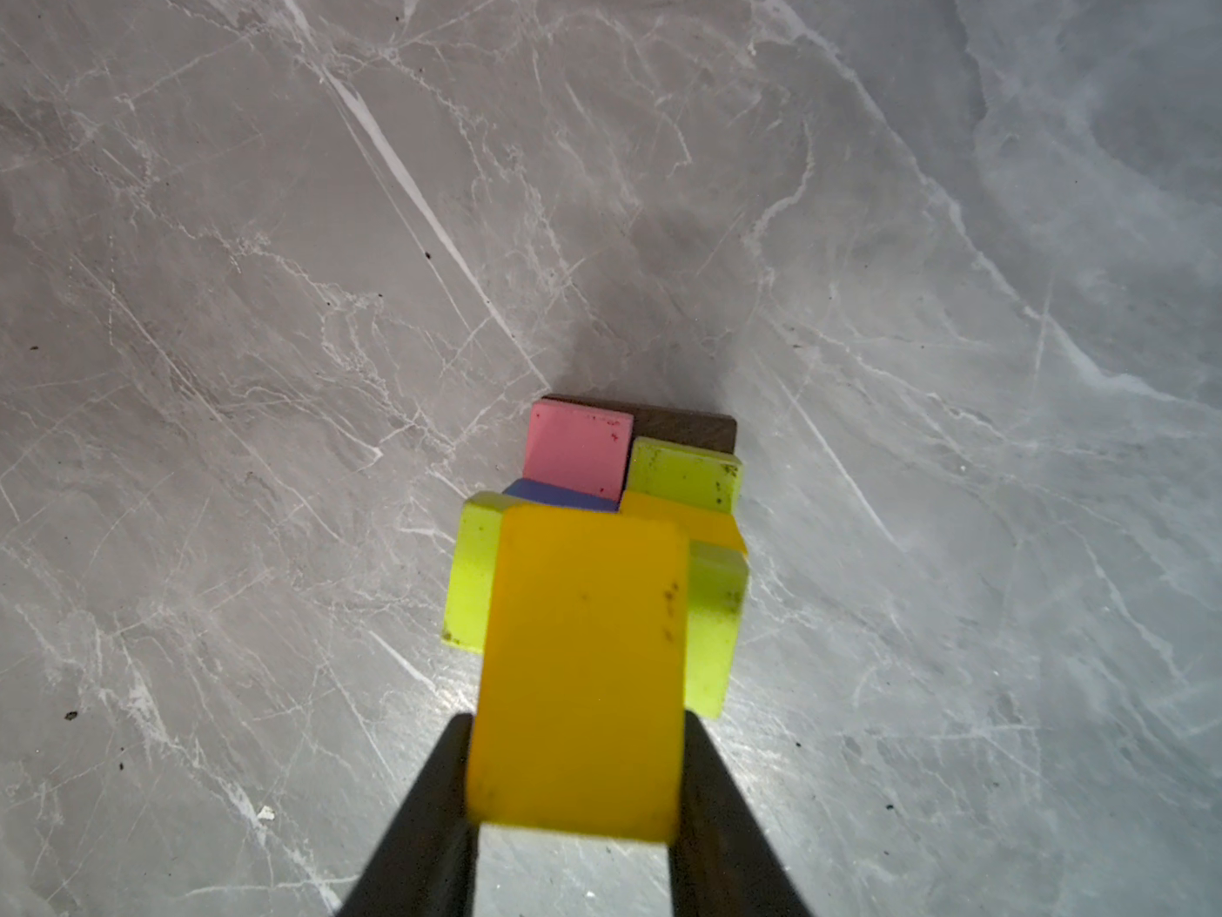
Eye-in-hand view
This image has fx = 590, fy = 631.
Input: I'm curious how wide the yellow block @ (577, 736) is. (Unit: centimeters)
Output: roughly 2.8 centimeters
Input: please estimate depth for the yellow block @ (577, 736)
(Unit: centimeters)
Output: roughly 7.8 centimeters
